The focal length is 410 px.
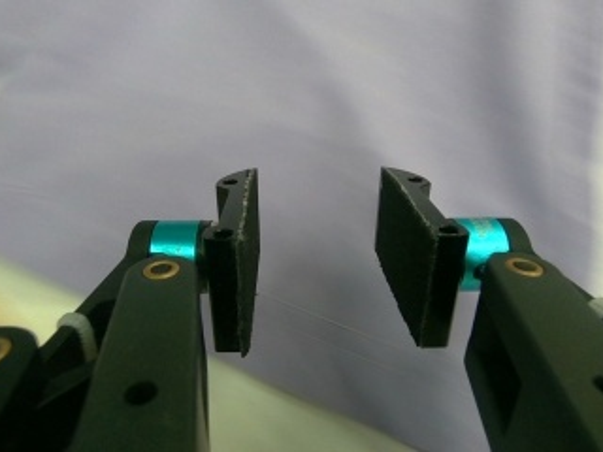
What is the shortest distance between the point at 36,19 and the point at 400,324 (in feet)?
0.672

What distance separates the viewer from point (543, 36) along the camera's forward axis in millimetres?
171

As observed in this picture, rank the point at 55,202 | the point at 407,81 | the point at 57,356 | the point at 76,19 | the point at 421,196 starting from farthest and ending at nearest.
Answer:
the point at 76,19 > the point at 407,81 > the point at 55,202 > the point at 421,196 > the point at 57,356

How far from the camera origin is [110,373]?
5.2 centimetres

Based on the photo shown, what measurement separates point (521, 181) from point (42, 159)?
170mm

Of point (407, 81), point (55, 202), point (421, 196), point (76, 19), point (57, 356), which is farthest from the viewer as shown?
point (76, 19)

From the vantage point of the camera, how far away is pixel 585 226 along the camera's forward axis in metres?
0.133

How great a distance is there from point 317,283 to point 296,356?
0.023 m

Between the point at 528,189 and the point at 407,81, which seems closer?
the point at 528,189

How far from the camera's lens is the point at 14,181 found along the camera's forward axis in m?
0.143

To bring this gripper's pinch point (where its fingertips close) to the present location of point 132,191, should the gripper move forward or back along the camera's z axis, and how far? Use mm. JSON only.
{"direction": "forward", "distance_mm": 29}

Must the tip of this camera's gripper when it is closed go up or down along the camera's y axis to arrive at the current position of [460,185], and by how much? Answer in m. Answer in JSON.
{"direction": "up", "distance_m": 0.020}

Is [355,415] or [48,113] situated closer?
[355,415]

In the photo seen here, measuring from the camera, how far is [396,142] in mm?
148

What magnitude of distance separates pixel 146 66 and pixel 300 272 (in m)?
0.111

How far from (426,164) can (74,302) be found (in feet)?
0.411

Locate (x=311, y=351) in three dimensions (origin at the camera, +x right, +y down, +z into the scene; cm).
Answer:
(0.3, 3.7, 12.0)

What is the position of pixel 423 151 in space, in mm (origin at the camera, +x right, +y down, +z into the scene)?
(43, -26, 146)

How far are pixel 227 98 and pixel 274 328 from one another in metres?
0.091

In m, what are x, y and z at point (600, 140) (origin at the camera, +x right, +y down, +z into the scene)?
(0.105, -0.030, 0.147)

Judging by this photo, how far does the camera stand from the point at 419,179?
0.104 m

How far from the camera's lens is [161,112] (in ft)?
0.514

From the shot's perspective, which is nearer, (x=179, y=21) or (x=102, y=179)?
(x=102, y=179)

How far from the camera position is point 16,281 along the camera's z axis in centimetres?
13.0

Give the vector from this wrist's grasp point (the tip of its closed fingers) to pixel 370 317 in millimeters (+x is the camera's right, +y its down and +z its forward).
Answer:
(16, 21, 10)

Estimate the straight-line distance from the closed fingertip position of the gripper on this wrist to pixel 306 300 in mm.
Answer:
20

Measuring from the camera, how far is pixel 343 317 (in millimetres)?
123
